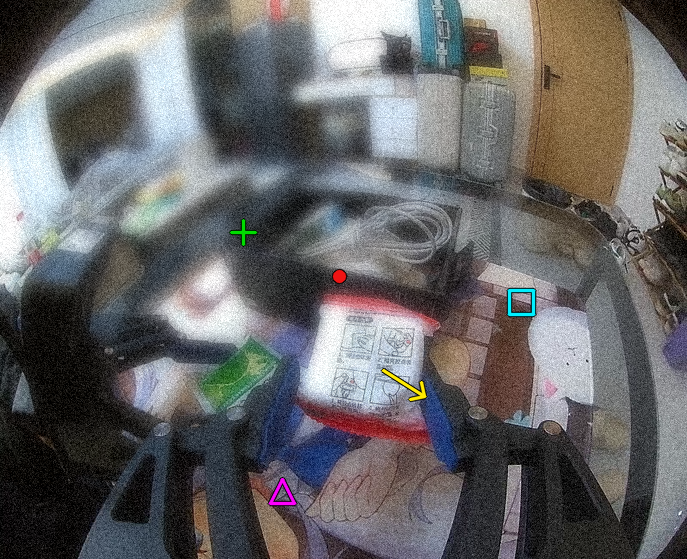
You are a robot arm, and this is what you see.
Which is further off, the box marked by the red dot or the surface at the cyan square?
The surface at the cyan square.
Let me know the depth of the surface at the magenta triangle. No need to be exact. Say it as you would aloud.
Thirteen centimetres.
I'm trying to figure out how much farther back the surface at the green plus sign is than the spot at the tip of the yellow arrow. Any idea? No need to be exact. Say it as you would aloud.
Twelve centimetres.
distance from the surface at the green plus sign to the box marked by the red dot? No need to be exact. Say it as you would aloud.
Twelve centimetres.
